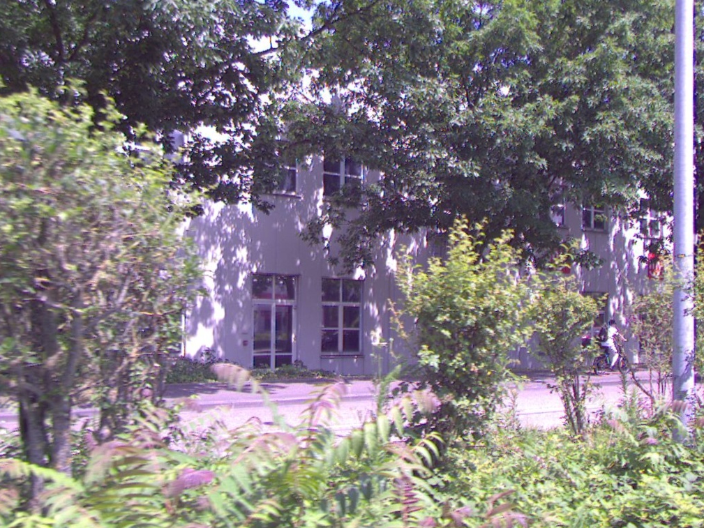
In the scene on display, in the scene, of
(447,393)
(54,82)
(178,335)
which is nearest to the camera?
(54,82)

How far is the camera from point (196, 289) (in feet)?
11.7

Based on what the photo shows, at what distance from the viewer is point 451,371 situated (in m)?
4.27

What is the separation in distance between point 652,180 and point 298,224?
13.2 meters

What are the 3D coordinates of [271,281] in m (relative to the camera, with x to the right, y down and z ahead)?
(-3.09, 0.65, 26.39)

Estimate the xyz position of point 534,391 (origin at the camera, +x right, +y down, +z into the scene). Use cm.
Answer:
(406, 276, 1531)

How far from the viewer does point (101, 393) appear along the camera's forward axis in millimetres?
3330

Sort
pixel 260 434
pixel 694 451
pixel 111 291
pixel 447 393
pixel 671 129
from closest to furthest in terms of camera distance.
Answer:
pixel 111 291, pixel 447 393, pixel 694 451, pixel 671 129, pixel 260 434

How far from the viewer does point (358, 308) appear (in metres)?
28.3

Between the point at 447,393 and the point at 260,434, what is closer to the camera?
the point at 447,393

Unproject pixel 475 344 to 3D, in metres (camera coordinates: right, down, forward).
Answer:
(0.75, 0.48, 4.19)

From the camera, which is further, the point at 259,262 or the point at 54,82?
the point at 259,262

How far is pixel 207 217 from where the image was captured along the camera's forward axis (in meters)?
24.9

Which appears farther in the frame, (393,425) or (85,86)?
(393,425)

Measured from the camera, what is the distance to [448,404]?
163 inches

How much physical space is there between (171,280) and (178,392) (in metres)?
1.04

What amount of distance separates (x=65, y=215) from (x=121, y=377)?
1.22 m

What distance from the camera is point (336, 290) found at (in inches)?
1097

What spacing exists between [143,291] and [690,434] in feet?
13.5

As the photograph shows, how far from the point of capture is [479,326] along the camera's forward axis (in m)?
4.06

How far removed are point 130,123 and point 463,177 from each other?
15.0m

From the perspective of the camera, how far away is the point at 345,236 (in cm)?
2329

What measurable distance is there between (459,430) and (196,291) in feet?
6.14
